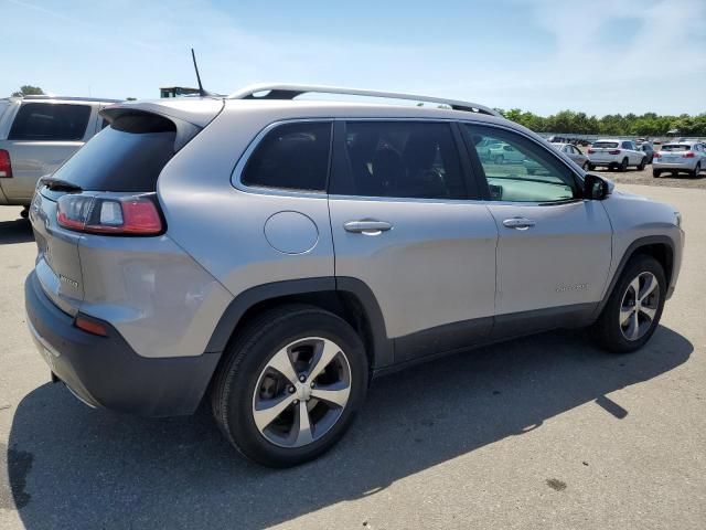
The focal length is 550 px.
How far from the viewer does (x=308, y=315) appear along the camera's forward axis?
256 cm

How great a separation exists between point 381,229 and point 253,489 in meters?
1.37

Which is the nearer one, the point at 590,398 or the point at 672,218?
the point at 590,398

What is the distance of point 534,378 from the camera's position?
376cm

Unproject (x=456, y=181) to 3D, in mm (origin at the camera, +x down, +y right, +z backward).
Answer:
(-485, 601, -3176)

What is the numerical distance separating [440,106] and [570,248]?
127cm

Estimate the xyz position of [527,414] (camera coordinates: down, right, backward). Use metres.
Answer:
(0.89, 1.04, -3.25)

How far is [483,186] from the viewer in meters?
3.27

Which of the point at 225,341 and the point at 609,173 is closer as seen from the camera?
the point at 225,341

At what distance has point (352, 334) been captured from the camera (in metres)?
2.71

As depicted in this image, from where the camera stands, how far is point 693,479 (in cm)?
265

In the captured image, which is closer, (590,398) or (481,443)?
(481,443)

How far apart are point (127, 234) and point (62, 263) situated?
0.41 metres

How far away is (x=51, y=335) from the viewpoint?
240cm

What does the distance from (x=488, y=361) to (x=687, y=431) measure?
4.32ft

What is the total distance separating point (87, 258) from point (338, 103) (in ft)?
4.77

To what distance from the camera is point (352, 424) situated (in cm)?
296

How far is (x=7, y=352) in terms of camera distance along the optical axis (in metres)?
3.91

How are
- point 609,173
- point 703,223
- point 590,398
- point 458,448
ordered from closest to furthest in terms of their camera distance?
point 458,448, point 590,398, point 703,223, point 609,173

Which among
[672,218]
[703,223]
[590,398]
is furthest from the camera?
[703,223]

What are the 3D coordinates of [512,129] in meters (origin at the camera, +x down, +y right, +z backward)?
(-0.87, 1.03, -3.52)

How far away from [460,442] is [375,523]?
0.81 m

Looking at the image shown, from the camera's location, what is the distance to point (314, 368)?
265cm
